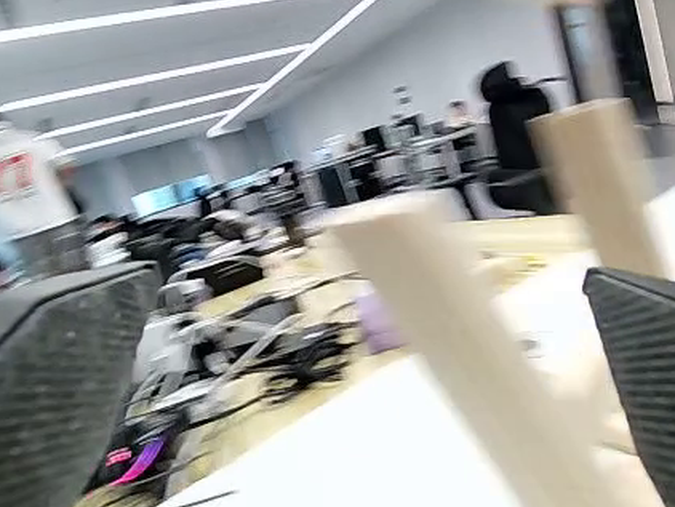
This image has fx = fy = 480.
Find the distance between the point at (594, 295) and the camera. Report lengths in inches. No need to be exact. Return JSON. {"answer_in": 3}
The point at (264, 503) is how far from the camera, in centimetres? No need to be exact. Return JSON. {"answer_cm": 42}
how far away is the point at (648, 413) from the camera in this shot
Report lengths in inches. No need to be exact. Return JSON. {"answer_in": 3}
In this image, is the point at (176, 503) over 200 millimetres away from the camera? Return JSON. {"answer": true}
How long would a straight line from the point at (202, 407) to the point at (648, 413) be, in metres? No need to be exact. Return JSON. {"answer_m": 0.60}
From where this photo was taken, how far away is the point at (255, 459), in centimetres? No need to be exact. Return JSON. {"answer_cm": 49}
